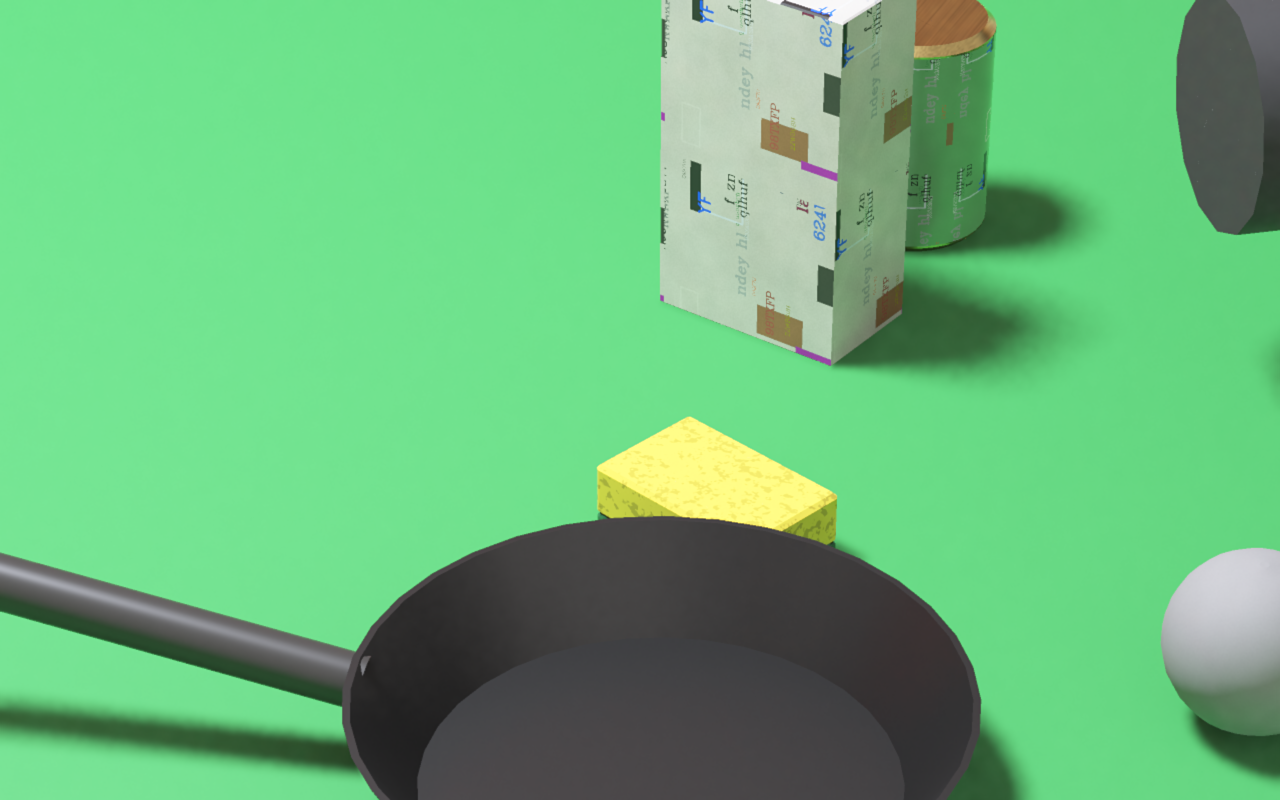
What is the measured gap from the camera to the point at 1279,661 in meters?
1.334

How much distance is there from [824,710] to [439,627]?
155 mm

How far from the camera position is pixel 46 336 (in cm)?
163.3

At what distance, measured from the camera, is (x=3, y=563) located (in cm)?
135.4

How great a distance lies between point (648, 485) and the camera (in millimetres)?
1473

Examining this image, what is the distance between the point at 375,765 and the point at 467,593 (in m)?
0.112

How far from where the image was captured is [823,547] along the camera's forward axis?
1409 mm

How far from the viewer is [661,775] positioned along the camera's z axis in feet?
4.433

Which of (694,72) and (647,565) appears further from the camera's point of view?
(694,72)

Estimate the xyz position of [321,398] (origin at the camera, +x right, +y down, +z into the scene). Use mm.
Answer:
(-143, -1, 1587)

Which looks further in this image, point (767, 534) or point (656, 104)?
point (656, 104)

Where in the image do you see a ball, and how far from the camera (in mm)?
(1228,641), 1337 mm

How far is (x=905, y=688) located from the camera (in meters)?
1.371

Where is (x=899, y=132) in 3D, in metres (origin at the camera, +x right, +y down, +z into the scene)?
(0.117, -0.120, 1.591)

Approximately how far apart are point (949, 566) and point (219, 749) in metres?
0.318

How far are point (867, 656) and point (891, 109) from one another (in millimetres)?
297

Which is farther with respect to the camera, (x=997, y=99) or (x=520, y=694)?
(x=997, y=99)

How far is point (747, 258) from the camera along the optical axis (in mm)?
1613
